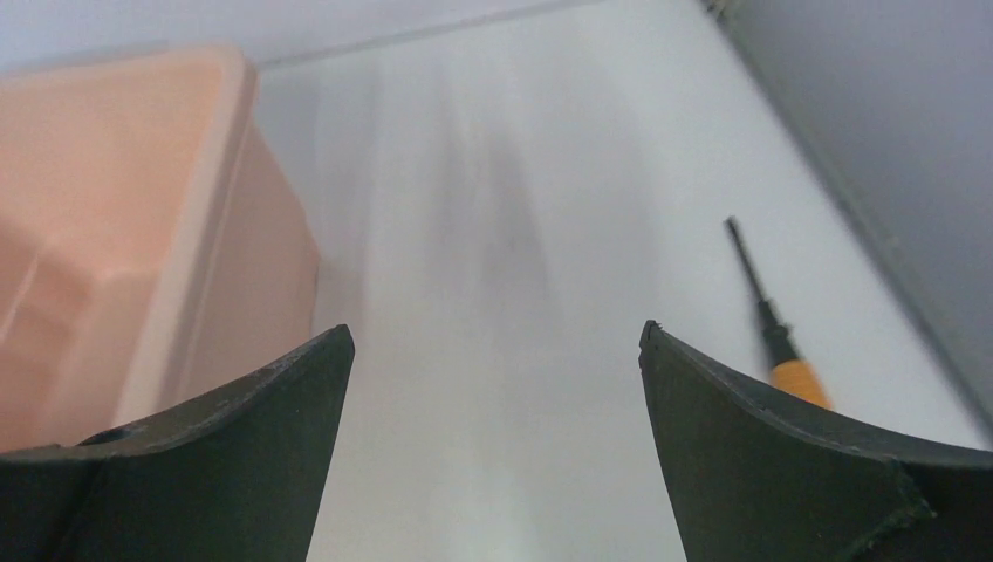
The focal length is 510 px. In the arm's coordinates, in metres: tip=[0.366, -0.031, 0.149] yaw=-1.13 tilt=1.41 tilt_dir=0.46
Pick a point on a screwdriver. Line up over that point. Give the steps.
Screwdriver: pixel (794, 377)
Spot straight below the gripper: (529, 440)
Error right in the picture: about 0.138 m
Error up in the picture: about 0.025 m
Picture right, in the arm's axes = (cos(yaw), sin(yaw)) = (cos(-1.13), sin(-1.13)) = (0.427, -0.904)
Picture up, in the arm's axes = (-sin(yaw), cos(yaw)) = (0.904, 0.427)
Move = error right * picture right + error up * picture up = 0.138 * (0.427, -0.904) + 0.025 * (0.904, 0.427) = (0.082, -0.114) m
Goal = tip + move = (0.366, -0.031) + (0.082, -0.114) = (0.448, -0.145) m
Distance to move = sqrt(0.082^2 + (-0.114)^2) = 0.140 m
Lined up before the move (within 0.02 m)? 0.140 >= 0.02, so no
